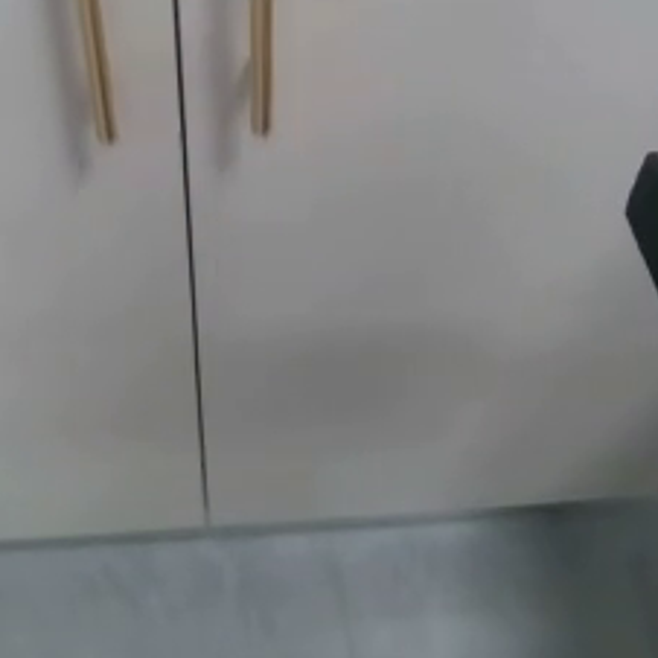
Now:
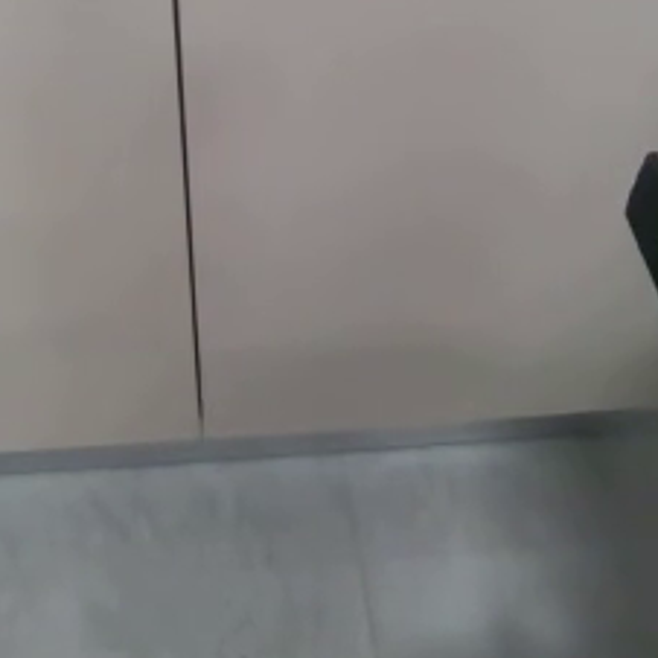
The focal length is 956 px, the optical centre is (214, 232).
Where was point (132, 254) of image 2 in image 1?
[147, 386]
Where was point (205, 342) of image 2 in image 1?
[209, 451]
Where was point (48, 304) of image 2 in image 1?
[72, 423]
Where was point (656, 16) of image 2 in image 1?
[596, 207]
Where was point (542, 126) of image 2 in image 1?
[502, 288]
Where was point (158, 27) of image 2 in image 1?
[173, 221]
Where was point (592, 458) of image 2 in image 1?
[558, 535]
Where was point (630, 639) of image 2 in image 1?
out of view
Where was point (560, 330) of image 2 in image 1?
[523, 440]
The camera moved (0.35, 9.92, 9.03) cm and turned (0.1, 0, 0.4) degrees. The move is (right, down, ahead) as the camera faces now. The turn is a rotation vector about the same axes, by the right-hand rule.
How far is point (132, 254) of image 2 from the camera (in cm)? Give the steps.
Same point in image 1: (147, 386)
Lens distortion: small
Corrected for the turn = (147, 386) rotated by (-0.1, 0, -0.4) degrees = (148, 388)
Shift in y = 388 - 254 = 134 px
Pixels from centre = 388 - 232 = 156 px
Depth = (focal length · move down - pixels from centre · move ahead) / shift = (956 · 9.92 - 156 · 9.03) / 134 = (9483.52 - 1408.68) / 134 = 8074.84 / 134 = 60.3 cm
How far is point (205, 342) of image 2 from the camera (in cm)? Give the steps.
Same point in image 1: (209, 451)
Lens distortion: small
Corrected for the turn = (209, 451) rotated by (-0.1, 0, -0.4) degrees = (211, 453)
Shift in y = 453 - 342 = 111 px
Pixels from centre = 453 - 232 = 221 px
Depth = (focal length · move down - pixels from centre · move ahead) / shift = (956 · 9.92 - 221 · 9.03) / 111 = (9483.52 - 1995.63) / 111 = 7487.89 / 111 = 67.5 cm
